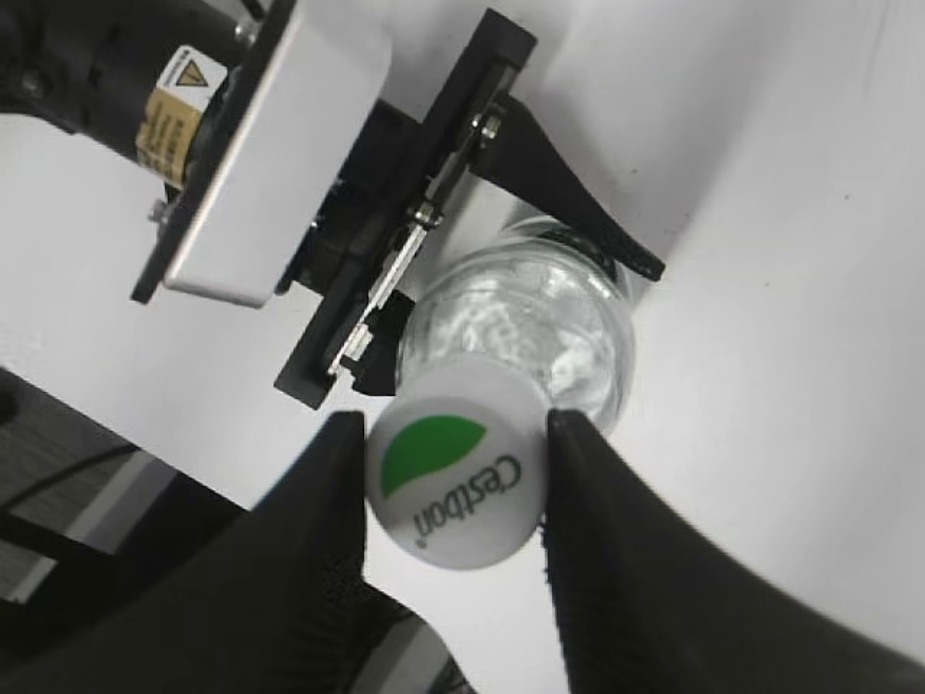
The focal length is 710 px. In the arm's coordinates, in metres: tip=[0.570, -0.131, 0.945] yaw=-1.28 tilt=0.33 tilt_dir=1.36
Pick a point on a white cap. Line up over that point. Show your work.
White cap: at (457, 473)
Where the gripper would land: (459, 469)
Error right in the picture ≈ 0.003 m
Error up in the picture ≈ 0.005 m
Picture right, in the arm's axes = (cos(yaw), sin(yaw)) = (cos(-1.28), sin(-1.28)) = (0.287, -0.958)
Picture up, in the arm's axes = (-sin(yaw), cos(yaw)) = (0.958, 0.287)
Move = error right × picture right + error up × picture up = 0.003 × (0.287, -0.958) + 0.005 × (0.958, 0.287) = (0.006, -0.001) m
Goal = tip + move = (0.570, -0.131) + (0.006, -0.001) = (0.576, -0.132) m
Distance to move = √(0.006² + (-0.001)²) = 0.006 m
Lined up to begin with (within 0.02 m)? 0.006 < 0.02, so yes
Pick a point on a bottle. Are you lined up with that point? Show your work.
Bottle: at (522, 331)
Where the gripper would land: (459, 469)
Error right in the picture ≈ 0.004 m
Error up in the picture ≈ 0.014 m
Picture right, in the arm's axes = (cos(yaw), sin(yaw)) = (cos(-1.28), sin(-1.28)) = (0.287, -0.958)
Picture up, in the arm's axes = (-sin(yaw), cos(yaw)) = (0.958, 0.287)
Move = error right × picture right + error up × picture up = 0.004 × (0.287, -0.958) + 0.014 × (0.958, 0.287) = (0.015, 0.000) m
Goal = tip + move = (0.570, -0.131) + (0.015, 0.000) = (0.585, -0.131) m
Distance to move = √(0.015² + 0.000²) = 0.015 m
Lined up (within 0.02 m)? 0.015 < 0.02, so yes
